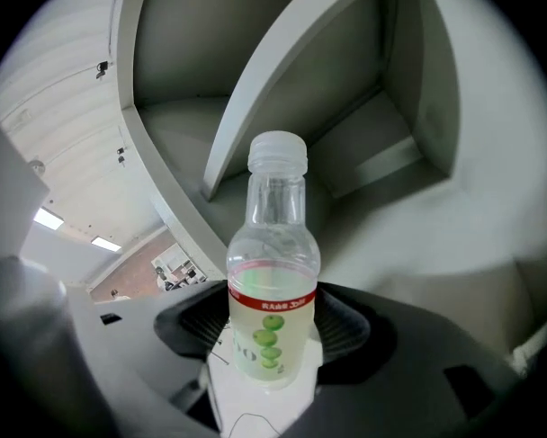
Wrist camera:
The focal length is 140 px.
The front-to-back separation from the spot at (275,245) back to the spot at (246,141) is 2.1 in.
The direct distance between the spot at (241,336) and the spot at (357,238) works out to 8.5 in.
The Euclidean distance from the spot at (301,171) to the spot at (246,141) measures 3.1 in.
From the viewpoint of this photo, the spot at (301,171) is 3.1 in away.
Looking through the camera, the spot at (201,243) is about 5.9 in away.
